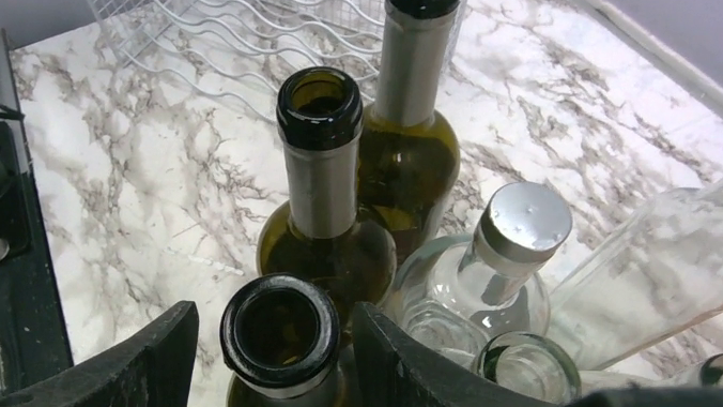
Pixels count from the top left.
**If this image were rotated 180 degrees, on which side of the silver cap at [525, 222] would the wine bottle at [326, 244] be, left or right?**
right

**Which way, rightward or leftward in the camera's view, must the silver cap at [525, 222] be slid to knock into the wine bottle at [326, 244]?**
leftward

